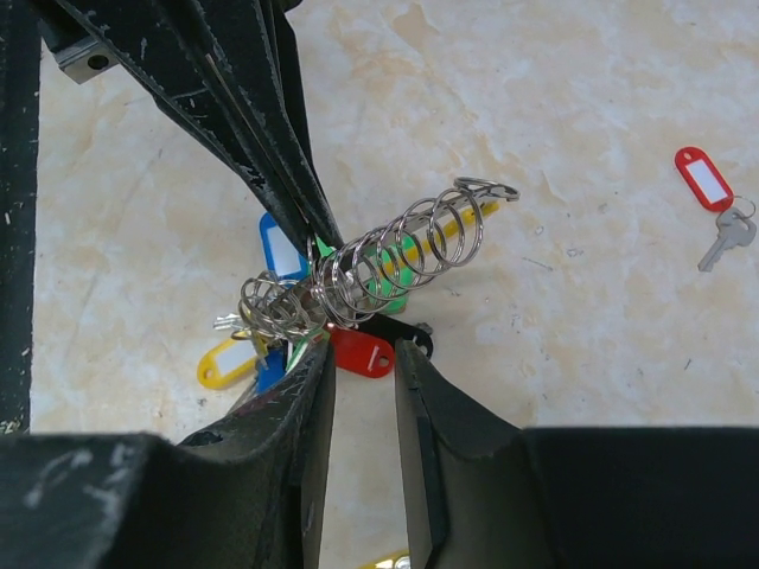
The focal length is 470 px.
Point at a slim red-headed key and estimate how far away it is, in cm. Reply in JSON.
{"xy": [705, 180], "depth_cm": 30.0}
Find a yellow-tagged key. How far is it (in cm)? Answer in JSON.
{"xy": [230, 360], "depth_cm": 24.4}
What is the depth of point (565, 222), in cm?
28.8
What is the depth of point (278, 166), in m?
0.119
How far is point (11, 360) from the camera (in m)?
0.256
